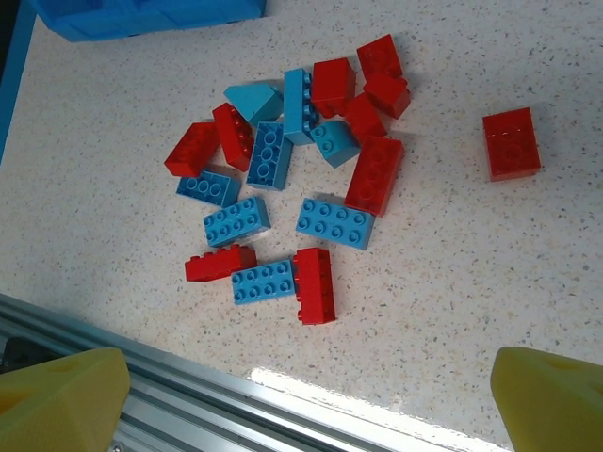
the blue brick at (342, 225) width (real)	3 cm.
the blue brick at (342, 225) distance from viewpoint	32 cm.
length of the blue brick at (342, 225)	7 cm.
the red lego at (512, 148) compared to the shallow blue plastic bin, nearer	The red lego.
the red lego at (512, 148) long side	5 cm.
